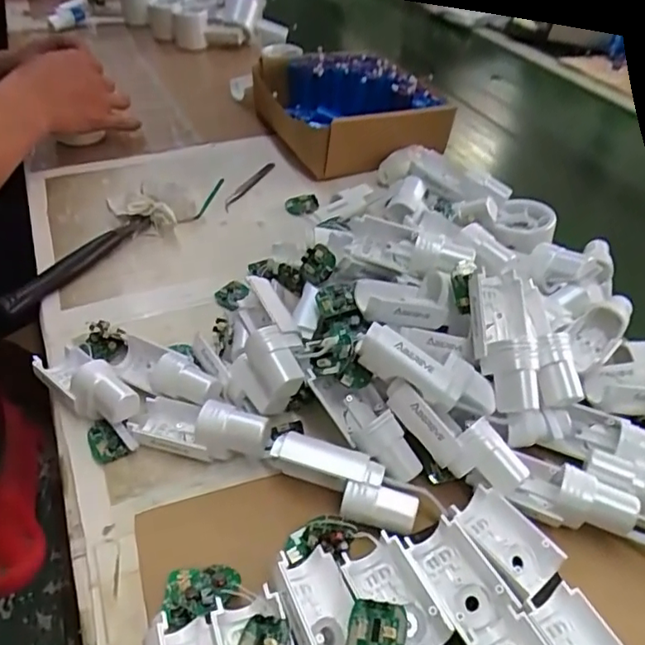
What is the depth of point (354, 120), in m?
0.701
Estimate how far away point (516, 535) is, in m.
0.312
